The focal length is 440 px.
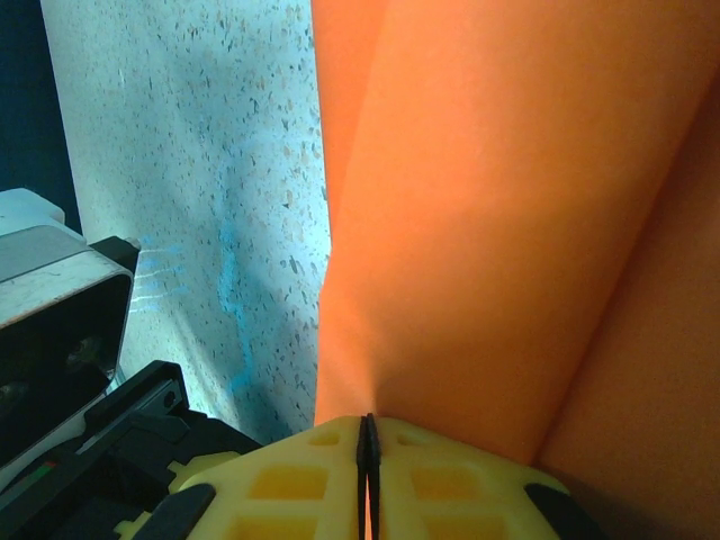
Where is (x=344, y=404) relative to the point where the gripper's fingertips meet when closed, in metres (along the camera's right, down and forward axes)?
(-0.005, -0.005, 0.008)

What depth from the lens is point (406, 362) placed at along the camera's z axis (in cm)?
8.0

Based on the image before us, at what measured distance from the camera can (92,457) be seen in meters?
0.12

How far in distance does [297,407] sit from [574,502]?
9.3cm

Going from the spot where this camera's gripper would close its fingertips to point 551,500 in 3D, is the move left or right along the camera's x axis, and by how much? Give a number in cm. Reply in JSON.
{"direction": "right", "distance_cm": 2.4}

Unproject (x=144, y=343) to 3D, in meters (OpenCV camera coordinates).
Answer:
(-0.168, 0.053, 0.338)

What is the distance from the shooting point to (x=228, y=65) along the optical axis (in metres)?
0.13

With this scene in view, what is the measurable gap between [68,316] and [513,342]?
0.08m

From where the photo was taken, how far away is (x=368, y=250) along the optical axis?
0.268 feet

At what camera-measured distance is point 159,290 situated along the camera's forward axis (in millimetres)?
260

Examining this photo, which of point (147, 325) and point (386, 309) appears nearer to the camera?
point (386, 309)

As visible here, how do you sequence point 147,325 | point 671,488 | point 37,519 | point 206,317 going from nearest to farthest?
1. point 671,488
2. point 37,519
3. point 206,317
4. point 147,325

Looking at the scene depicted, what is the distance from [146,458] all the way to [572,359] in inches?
4.55

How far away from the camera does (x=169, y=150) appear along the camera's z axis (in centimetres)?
19.3

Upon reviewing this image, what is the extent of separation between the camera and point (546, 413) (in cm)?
6.5

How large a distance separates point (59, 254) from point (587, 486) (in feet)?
0.35

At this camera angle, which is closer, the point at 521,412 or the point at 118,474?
the point at 521,412

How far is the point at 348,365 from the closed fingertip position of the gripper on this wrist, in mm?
16

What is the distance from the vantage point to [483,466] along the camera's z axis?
67 millimetres

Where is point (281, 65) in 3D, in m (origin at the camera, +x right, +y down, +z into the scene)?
(-0.019, -0.051, 0.107)

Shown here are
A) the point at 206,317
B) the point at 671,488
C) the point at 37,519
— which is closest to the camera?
the point at 671,488

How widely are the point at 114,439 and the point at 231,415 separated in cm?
7.1

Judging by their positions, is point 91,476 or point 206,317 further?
point 206,317

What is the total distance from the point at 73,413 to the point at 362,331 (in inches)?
3.11

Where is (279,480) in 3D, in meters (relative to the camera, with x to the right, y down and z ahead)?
(-0.013, 0.033, 0.069)

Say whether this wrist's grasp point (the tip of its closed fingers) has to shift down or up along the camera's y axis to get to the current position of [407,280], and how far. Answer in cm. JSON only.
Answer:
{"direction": "up", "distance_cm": 3.4}

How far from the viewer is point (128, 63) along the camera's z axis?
221 millimetres
